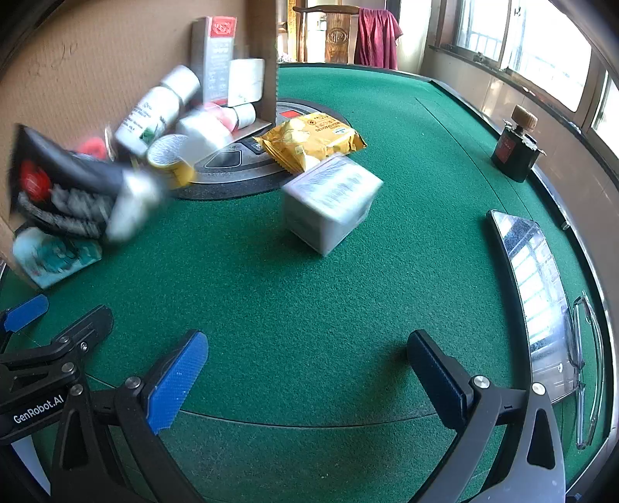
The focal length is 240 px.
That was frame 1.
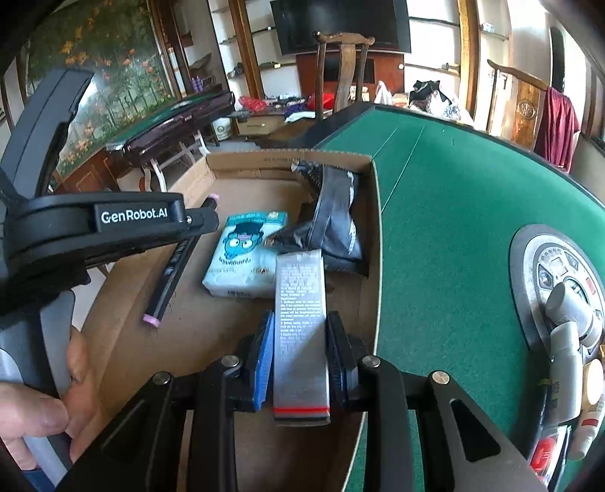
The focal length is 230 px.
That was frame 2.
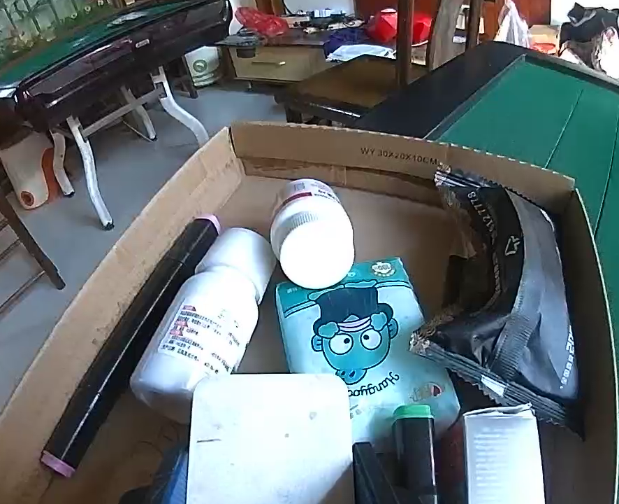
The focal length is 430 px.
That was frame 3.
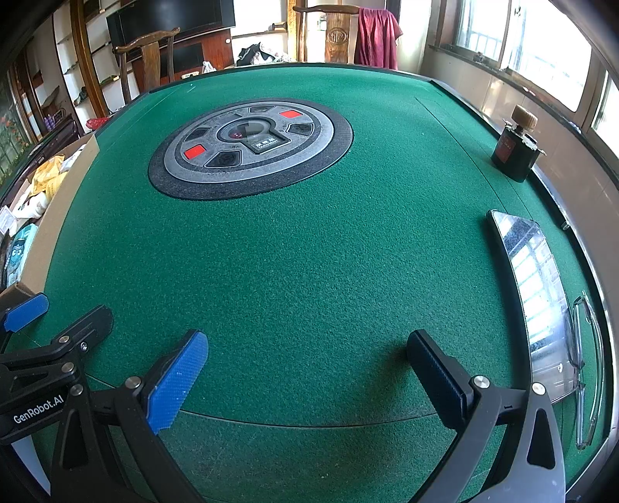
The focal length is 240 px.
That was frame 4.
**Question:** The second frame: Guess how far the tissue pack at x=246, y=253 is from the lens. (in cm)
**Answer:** ~16.2 cm.

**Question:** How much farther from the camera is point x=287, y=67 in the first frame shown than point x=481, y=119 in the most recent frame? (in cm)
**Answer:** 13.7 cm.

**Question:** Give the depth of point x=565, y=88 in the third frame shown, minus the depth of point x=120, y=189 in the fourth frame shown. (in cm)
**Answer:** 20.9 cm.

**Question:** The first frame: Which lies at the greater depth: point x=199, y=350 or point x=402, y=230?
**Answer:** Point x=402, y=230.

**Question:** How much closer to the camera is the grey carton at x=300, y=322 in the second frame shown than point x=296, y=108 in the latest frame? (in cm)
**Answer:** 14.9 cm.

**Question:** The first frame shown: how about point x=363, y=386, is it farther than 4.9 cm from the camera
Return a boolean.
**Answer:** True

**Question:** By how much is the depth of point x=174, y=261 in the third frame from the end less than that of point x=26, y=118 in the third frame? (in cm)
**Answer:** 96.2 cm.

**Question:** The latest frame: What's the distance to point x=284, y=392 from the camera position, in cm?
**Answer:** ~10.1 cm.

